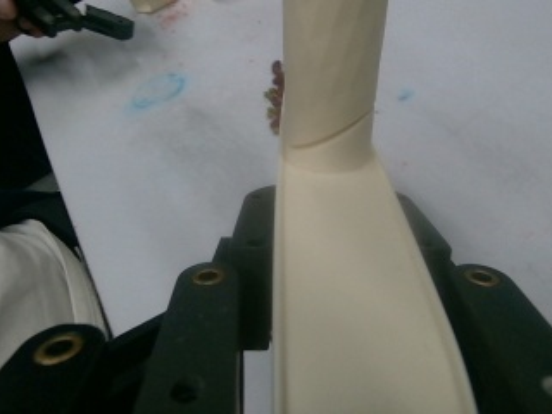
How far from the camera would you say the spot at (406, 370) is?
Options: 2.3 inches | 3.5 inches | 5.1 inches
2.3 inches
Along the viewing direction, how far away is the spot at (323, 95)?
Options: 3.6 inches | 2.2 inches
3.6 inches
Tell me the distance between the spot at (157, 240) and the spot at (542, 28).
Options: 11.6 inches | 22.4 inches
11.6 inches
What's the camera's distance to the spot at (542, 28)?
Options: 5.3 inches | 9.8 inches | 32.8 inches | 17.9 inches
9.8 inches
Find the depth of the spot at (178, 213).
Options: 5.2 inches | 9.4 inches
9.4 inches
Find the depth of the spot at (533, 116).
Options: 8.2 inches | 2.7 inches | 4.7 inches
8.2 inches
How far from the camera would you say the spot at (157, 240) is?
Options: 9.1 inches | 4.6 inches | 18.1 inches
9.1 inches
